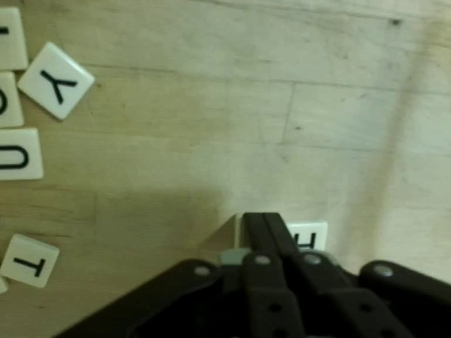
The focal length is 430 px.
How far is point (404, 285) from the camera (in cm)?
11.3
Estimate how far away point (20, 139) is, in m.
0.149
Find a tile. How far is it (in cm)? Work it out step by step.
Pixel: (57, 81)
Opposite edges: (38, 103), (72, 59)
Apparent span = √((72 − 38)² + (103 − 59)²) = 56 px
Physical span ≈ 1.9 cm
Depth = focal length × physical span ÷ apparent span = 430 × 1.9 ÷ 56 = 14.6 cm
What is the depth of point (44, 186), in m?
0.161
